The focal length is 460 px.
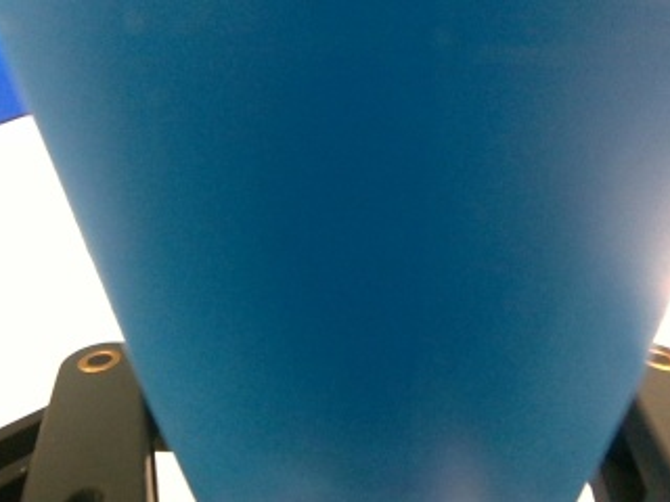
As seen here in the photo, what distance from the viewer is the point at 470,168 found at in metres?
0.038

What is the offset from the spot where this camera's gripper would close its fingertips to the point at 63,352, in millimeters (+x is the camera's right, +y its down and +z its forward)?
(-98, 29, 42)

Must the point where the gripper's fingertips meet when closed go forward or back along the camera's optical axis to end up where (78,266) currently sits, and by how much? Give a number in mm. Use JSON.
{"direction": "forward", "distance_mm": 79}

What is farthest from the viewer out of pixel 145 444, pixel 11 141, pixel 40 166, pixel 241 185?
pixel 11 141

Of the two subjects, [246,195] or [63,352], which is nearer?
[246,195]

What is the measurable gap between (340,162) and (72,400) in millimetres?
63

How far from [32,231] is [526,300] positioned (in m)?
0.241

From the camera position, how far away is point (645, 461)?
65 millimetres

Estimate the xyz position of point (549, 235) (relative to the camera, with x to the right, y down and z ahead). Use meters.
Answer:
(0.019, -0.001, 0.042)

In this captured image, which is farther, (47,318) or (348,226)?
(47,318)

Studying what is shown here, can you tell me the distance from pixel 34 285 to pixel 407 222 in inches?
7.73

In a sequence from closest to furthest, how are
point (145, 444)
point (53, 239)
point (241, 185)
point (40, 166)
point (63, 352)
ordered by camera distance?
point (241, 185) → point (145, 444) → point (63, 352) → point (53, 239) → point (40, 166)

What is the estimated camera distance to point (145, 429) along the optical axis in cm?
6.6

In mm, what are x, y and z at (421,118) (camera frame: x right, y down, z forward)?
(7, -10, 35)

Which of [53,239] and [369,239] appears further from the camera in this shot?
[53,239]

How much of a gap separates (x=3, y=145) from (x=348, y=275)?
0.358m

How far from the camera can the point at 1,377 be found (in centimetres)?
14.7

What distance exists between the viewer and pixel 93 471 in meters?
0.058

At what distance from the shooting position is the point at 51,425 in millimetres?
65

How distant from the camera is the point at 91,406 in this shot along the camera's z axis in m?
0.070

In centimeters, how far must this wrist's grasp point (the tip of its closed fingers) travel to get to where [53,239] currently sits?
16.8

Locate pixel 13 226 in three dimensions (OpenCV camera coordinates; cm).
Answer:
(-16.3, -1.2, 22.0)

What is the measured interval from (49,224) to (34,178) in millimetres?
62

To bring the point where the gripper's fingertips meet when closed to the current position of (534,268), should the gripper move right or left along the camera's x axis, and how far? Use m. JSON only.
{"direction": "right", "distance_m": 0.016}

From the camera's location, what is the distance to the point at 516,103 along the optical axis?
1.39 inches

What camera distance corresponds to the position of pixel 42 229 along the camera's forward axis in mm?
217
